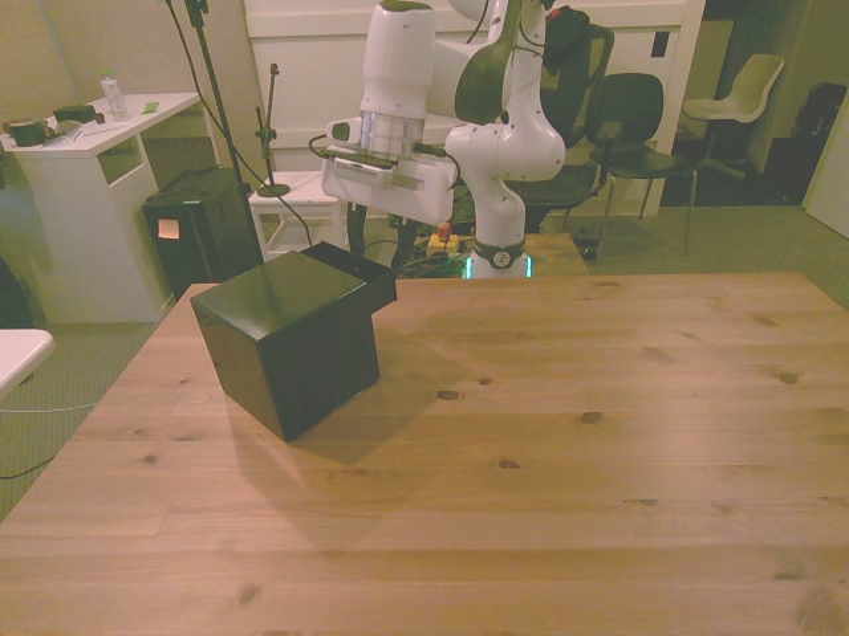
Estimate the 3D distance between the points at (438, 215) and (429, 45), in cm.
19.9
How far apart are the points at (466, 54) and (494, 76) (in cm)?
4.7
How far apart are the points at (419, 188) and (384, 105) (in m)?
0.109
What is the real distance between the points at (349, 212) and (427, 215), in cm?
13.3
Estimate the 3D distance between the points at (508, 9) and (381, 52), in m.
0.232
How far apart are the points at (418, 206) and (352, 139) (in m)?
0.122
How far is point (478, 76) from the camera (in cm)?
65.8
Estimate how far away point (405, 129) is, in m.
0.642
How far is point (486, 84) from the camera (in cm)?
65.9
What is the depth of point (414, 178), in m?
0.668
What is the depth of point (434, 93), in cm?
68.8
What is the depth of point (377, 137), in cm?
64.5
